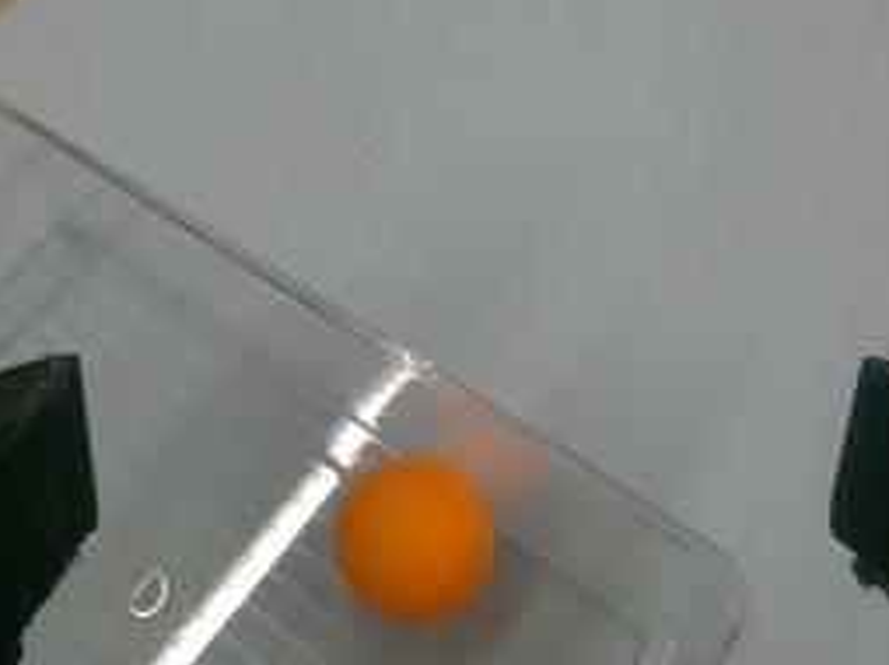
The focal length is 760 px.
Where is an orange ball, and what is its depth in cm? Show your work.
Location: (414, 523)
Endpoints: (378, 610), (450, 466)
Size in pixels = sqrt((450 - 378)^2 + (610 - 466)^2) = 161 px
Physical size ≈ 3.9 cm
Depth = focal length * physical size / size in pixels = 760 * 3.9 / 161 = 18.4 cm
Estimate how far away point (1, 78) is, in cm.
33.5
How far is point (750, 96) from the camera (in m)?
0.270
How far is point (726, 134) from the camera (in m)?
0.264
